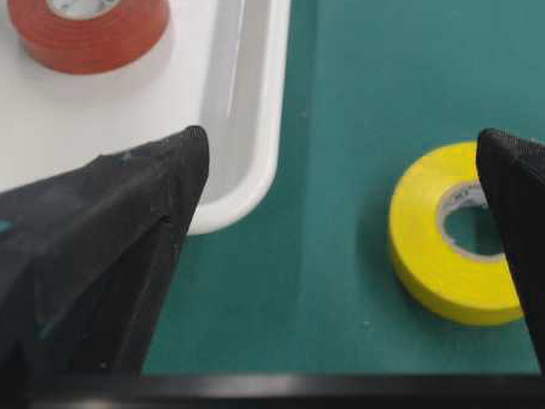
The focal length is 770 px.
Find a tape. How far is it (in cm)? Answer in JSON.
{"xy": [464, 287], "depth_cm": 29.7}
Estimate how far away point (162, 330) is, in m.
0.305
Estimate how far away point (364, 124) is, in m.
0.360
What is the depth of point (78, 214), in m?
0.105
